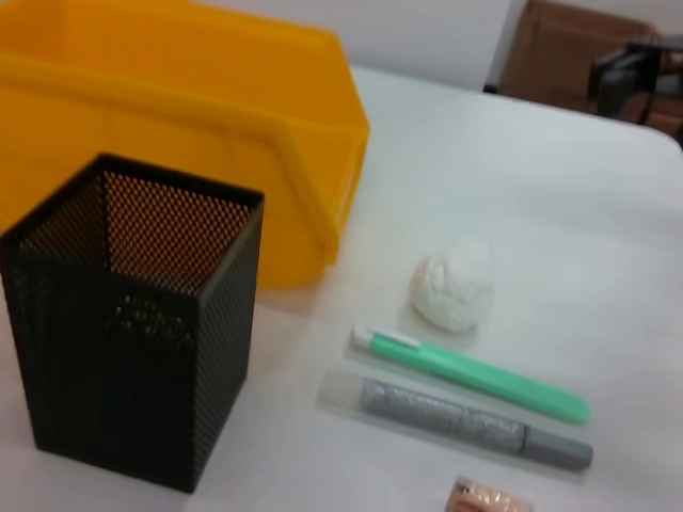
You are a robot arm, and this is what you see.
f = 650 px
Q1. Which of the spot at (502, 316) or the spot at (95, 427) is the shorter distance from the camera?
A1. spot at (95, 427)

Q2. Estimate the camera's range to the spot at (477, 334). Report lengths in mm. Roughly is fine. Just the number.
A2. 380

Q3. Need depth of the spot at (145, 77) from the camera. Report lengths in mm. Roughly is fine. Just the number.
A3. 433

